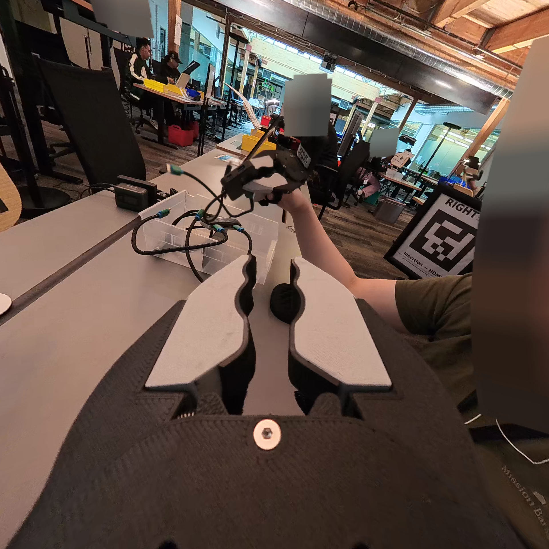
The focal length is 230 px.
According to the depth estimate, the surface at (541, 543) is 9.4 inches from the camera.
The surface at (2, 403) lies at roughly 10.3 inches from the camera.
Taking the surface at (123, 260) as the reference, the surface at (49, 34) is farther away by 58.8 inches.
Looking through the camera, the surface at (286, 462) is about 1.8 inches away.
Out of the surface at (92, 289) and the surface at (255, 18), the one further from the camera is the surface at (255, 18).
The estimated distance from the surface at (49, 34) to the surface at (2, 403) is 128.3 inches.
